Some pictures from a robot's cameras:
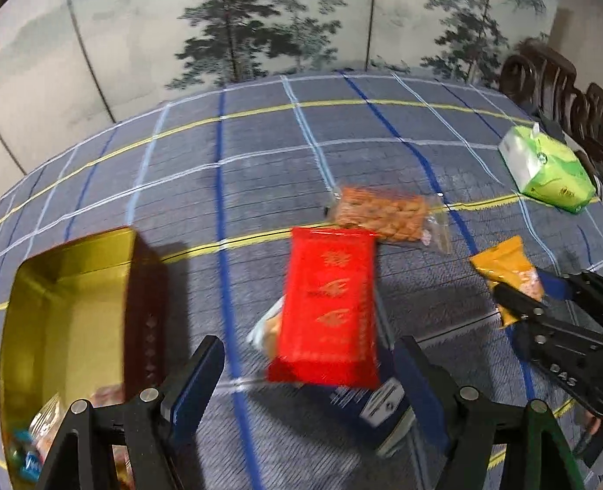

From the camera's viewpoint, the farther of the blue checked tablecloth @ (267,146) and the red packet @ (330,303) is the blue checked tablecloth.
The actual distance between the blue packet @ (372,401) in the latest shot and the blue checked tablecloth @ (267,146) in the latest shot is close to 26cm.
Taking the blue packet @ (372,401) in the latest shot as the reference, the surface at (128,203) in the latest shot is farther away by 12cm.
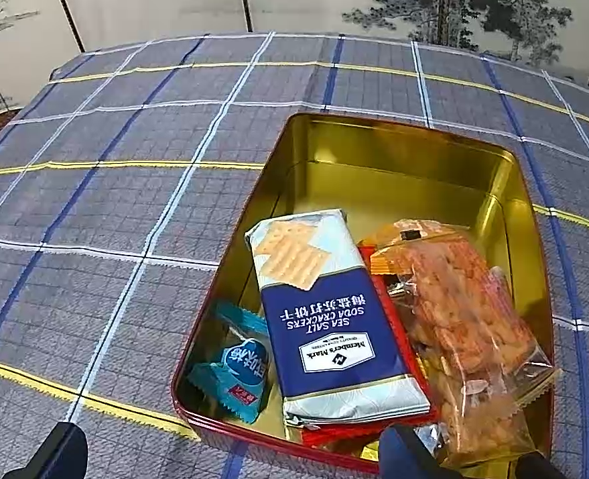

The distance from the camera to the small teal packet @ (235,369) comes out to 19cm.
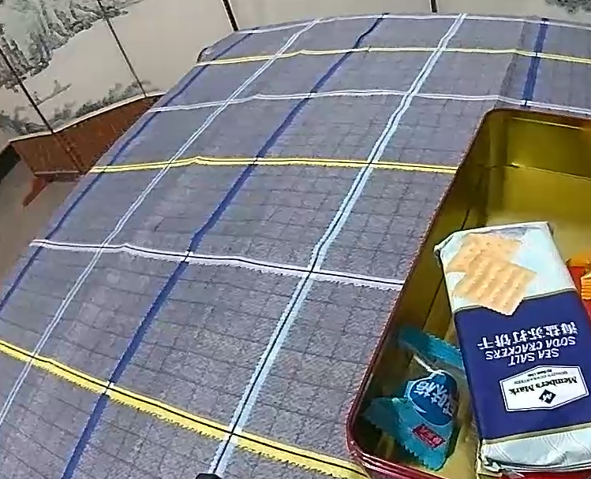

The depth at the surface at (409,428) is 19cm.
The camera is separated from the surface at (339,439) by 21cm.
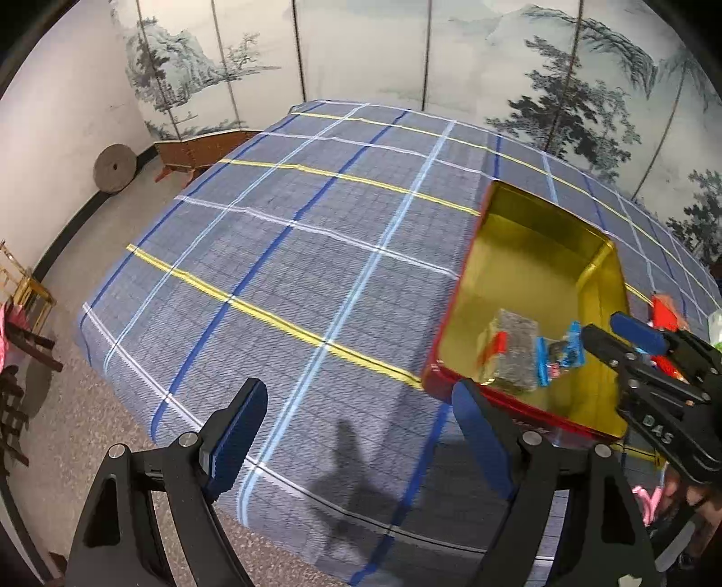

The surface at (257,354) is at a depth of 21cm.
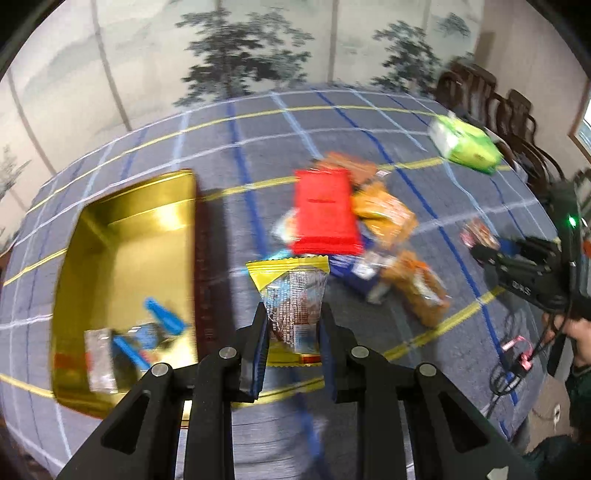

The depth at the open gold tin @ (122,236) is 23cm.
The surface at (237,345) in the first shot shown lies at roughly 17cm from the camera.
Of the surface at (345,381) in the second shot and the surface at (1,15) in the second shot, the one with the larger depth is the surface at (1,15) in the second shot.
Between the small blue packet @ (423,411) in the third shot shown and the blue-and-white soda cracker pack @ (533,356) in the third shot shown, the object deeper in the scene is the small blue packet.
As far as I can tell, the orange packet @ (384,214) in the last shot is 21cm from the camera.
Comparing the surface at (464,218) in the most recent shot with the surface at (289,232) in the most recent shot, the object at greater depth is the surface at (464,218) in the most recent shot.
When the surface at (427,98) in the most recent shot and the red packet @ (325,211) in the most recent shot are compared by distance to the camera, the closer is the red packet @ (325,211) in the most recent shot.
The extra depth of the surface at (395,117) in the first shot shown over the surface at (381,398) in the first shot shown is 19cm.
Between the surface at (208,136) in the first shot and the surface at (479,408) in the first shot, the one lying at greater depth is the surface at (208,136) in the first shot.
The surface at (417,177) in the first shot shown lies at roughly 25cm from the camera.
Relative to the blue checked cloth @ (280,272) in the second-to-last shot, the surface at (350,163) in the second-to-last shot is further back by 10cm.
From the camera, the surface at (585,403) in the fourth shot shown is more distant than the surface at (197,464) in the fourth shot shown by 11cm.
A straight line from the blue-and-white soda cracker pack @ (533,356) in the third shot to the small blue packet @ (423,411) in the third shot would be 5cm long.
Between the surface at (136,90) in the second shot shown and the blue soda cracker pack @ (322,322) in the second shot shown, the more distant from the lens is the surface at (136,90) in the second shot shown.
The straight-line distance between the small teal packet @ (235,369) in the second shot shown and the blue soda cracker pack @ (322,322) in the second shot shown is 5cm.
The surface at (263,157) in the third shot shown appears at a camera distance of 41cm.
